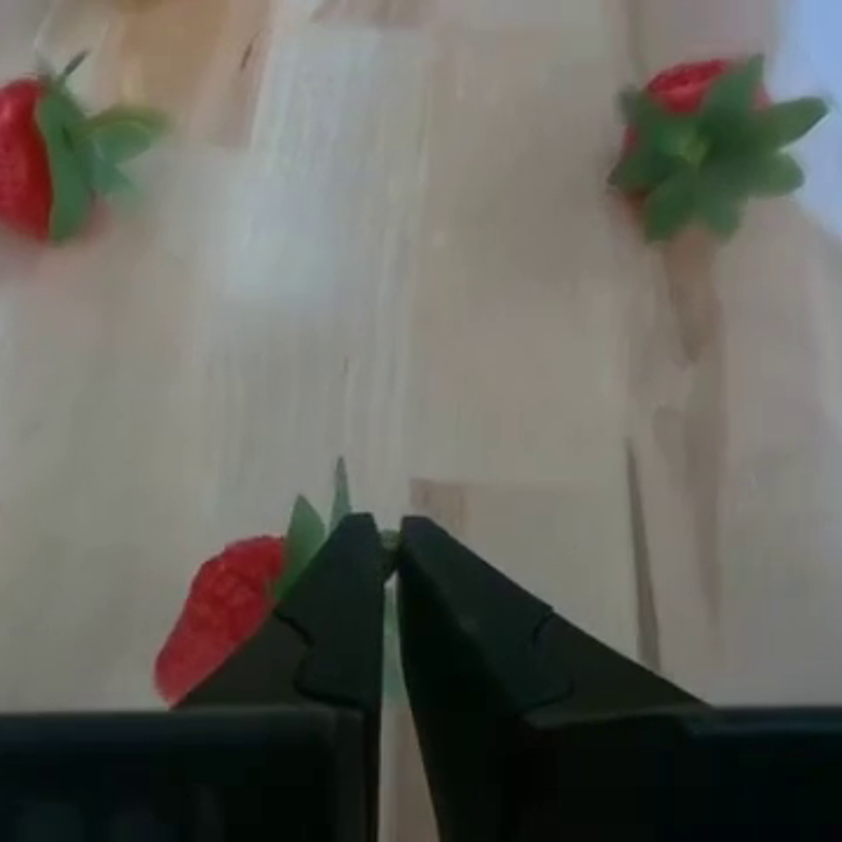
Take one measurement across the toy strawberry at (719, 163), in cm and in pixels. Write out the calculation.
True size ≈ 3.7 cm
Endpoints: (715, 61), (722, 236)
Apparent size = √((722 − 715)² + (236 − 61)²) = 175 px
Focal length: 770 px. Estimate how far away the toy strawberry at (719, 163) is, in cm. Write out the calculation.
Distance from the camera = focal length × true size ÷ apparent size = 770 × 3.7 ÷ 175 = 16.3 cm
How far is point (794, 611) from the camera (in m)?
0.140
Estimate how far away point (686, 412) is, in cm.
15.7
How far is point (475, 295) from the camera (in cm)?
16.8
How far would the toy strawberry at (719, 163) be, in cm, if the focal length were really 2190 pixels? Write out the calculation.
Distance from the camera = focal length × true size ÷ apparent size = 2190 × 3.7 ÷ 175 = 46.3 cm
